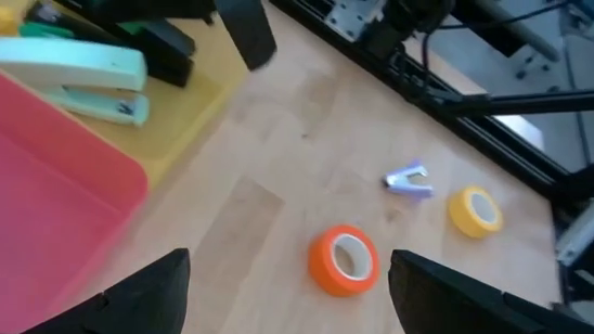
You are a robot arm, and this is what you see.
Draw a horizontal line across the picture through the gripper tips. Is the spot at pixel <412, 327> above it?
No.
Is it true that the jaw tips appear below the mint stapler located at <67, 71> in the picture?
Yes.
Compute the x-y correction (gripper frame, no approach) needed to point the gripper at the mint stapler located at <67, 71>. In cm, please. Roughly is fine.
Move the gripper 15 cm to the left and 6 cm up.
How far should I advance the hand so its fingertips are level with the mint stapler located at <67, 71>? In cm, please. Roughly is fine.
The mint stapler located at <67, 71>: 19 cm.
